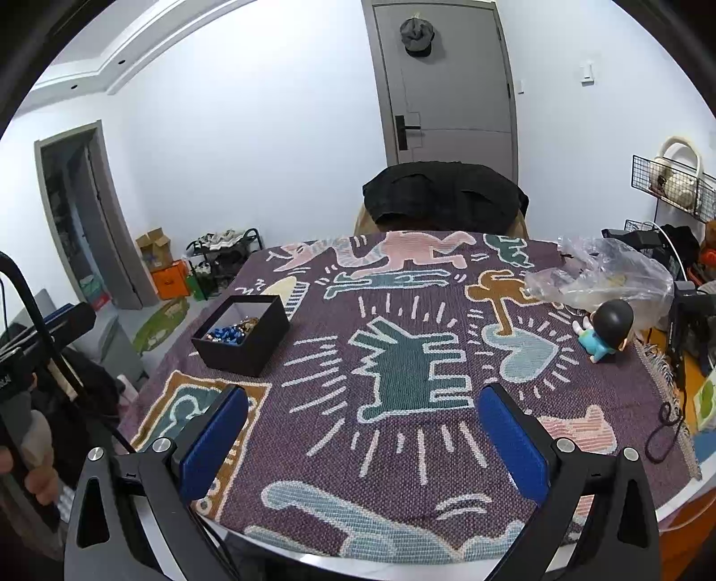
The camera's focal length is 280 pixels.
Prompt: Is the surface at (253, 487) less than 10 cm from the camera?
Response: No.

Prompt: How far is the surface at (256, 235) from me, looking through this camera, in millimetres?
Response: Around 1916 mm.

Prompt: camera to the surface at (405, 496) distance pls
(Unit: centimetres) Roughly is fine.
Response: Around 20 cm.

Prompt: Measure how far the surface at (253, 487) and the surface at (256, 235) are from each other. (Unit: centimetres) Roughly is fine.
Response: Around 197 cm.

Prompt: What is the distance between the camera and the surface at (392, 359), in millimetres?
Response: Around 347 mm.

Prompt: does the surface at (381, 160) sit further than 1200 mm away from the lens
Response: Yes.

